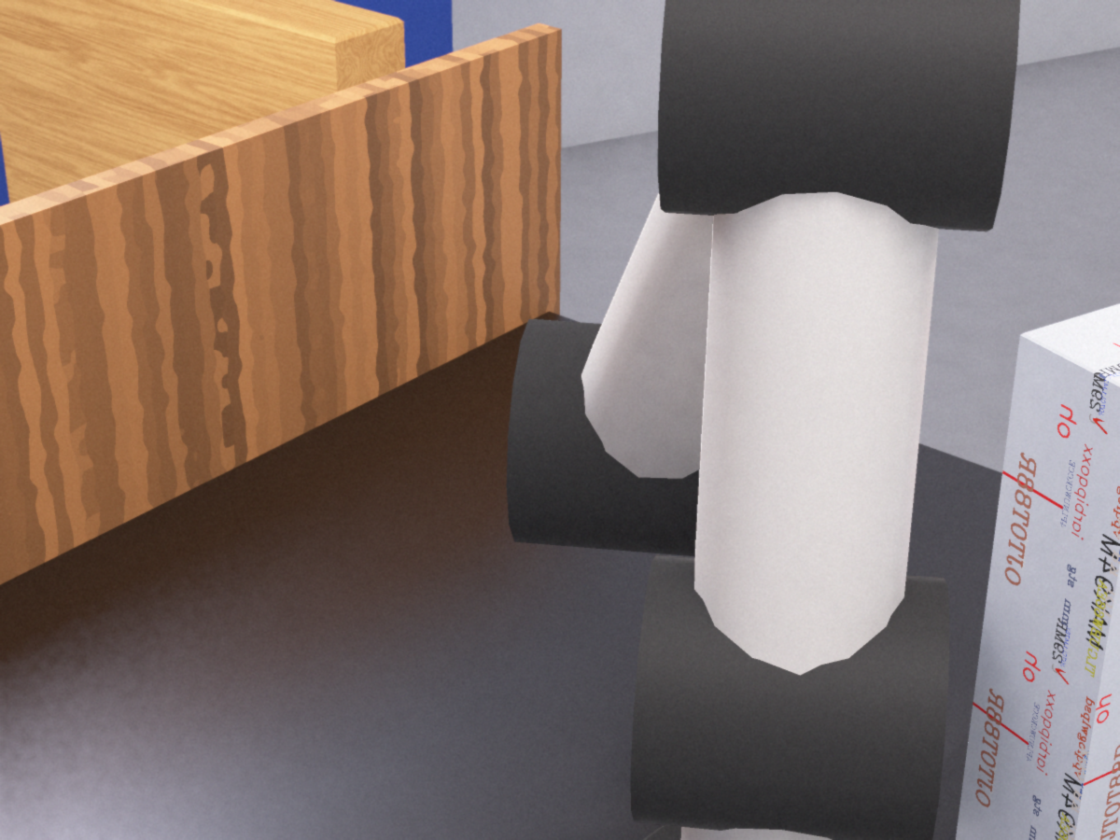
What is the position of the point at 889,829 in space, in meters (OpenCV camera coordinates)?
(0.119, 0.148, 0.713)

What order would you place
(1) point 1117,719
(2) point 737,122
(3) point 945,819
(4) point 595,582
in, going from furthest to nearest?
1. (4) point 595,582
2. (3) point 945,819
3. (1) point 1117,719
4. (2) point 737,122

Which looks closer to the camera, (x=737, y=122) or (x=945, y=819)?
(x=737, y=122)

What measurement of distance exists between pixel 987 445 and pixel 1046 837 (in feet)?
6.95

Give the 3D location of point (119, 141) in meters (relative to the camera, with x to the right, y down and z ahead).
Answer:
(-0.491, -0.311, 2.203)

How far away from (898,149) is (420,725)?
0.44 m

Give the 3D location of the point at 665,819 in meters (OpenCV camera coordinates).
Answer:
(0.039, 0.149, 0.737)

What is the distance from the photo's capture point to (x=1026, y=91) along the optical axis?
13.679 feet

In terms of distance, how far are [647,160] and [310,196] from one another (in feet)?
8.78

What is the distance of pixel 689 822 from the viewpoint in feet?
2.42

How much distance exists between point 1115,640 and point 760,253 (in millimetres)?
179

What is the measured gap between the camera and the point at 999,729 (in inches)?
28.62

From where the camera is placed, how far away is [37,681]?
986 millimetres

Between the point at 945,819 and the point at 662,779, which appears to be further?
the point at 945,819

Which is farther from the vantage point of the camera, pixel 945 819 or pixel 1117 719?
pixel 945 819

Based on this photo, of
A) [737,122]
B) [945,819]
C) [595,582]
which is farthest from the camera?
[595,582]

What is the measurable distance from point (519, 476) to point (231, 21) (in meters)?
1.28

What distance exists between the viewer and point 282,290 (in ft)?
3.82

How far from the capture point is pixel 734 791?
0.71 m

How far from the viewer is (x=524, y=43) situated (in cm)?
126.7

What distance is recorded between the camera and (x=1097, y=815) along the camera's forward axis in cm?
70.7

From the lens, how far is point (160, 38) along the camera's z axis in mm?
2091

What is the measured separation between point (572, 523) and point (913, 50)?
307 mm
